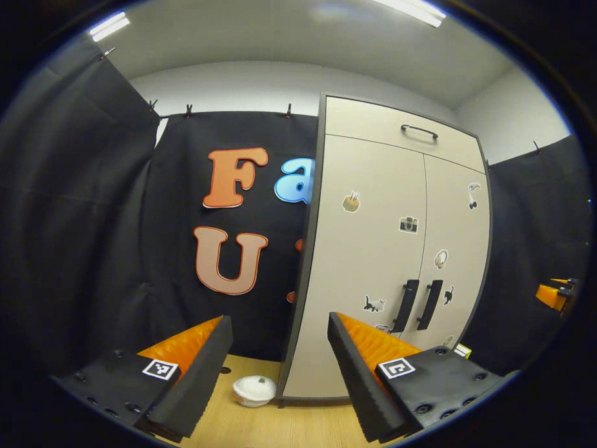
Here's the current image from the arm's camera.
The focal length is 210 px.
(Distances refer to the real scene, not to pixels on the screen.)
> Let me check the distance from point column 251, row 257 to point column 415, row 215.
55.7 centimetres
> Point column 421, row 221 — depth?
35.1 centimetres
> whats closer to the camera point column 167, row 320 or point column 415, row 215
point column 415, row 215
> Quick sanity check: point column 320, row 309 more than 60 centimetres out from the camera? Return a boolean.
false
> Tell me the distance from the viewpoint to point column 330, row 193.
34.5 centimetres
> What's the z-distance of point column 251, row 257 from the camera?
71.6 centimetres
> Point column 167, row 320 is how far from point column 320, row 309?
73.9 centimetres
